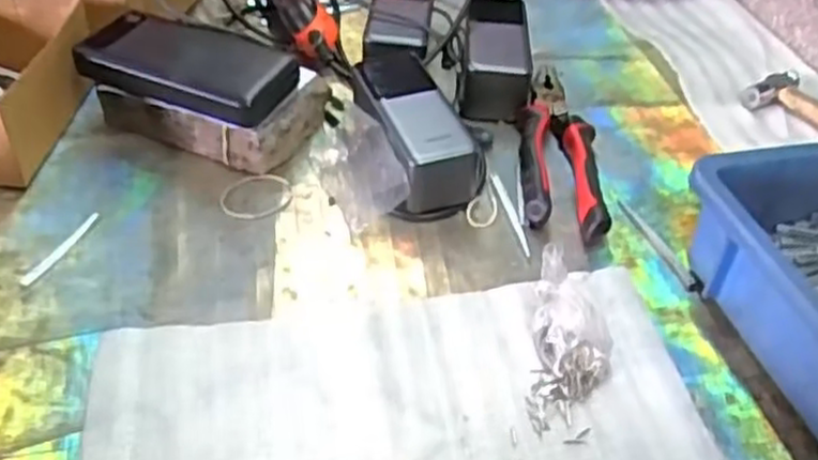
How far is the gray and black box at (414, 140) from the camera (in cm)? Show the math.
Edges: (385, 53), (456, 207)
True size parallel to the image plane ≈ 12.7 cm
Size in pixels = √((456 - 385)² + (207 - 53)²) = 170 px
Focal length ≈ 800 px
Depth = focal length × true size / size in pixels = 800 × 12.7 / 170 = 59.8 cm
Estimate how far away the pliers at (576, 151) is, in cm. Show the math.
Edges: (552, 66), (584, 244)
True size parallel to the image plane ≈ 14.2 cm
Size in pixels = √((584 - 552)² + (244 - 66)²) = 181 px
Depth = focal length × true size / size in pixels = 800 × 14.2 / 181 = 62.8 cm
